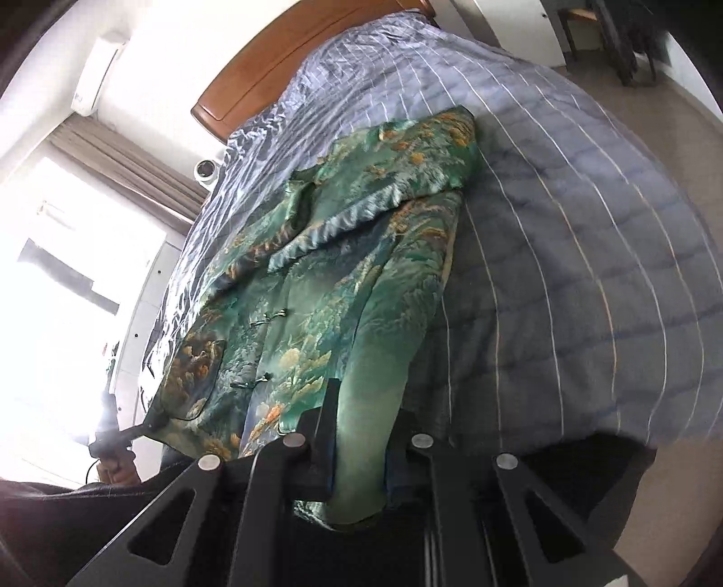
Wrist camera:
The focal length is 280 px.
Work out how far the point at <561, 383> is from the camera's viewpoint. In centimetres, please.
13.7 cm

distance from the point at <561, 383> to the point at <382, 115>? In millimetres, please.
573 mm

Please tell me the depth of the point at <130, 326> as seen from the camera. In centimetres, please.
163.3 cm

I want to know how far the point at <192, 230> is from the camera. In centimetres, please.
114.4 cm

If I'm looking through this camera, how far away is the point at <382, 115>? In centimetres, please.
47.5 cm

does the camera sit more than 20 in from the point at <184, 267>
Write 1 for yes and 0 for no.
1

